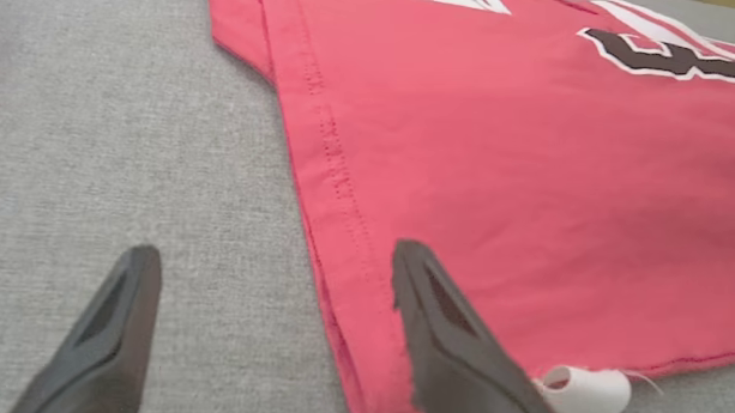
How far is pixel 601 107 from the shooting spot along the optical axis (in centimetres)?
22.2

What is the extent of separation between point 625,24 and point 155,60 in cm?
23.2

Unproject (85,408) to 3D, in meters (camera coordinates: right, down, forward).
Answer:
(-0.034, 0.025, 0.067)

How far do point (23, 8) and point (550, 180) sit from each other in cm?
23.3

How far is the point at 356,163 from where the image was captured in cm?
20.1

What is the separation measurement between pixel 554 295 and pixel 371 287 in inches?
2.29

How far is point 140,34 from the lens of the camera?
246mm

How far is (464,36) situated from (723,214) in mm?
118

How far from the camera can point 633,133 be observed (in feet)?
0.71

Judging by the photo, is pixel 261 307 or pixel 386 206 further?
pixel 386 206

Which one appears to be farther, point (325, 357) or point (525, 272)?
point (525, 272)

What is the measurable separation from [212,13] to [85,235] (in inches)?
5.08

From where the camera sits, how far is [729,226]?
214 millimetres

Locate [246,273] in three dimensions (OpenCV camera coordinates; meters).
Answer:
(-0.036, 0.020, 0.172)

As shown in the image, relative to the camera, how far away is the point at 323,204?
0.19 m

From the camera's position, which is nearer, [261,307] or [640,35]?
[261,307]

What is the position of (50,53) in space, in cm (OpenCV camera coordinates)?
(-12.9, -6.4, 22.4)

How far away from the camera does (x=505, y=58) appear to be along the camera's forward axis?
0.804 feet

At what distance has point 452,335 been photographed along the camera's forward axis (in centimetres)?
8.5

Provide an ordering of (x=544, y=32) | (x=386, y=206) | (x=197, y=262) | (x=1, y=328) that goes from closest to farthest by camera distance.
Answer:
(x=1, y=328) < (x=197, y=262) < (x=386, y=206) < (x=544, y=32)

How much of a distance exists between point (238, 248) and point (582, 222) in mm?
111

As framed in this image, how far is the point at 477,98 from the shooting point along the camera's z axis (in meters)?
0.22

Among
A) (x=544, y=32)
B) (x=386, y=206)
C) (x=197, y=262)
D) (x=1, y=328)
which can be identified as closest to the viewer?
(x=1, y=328)
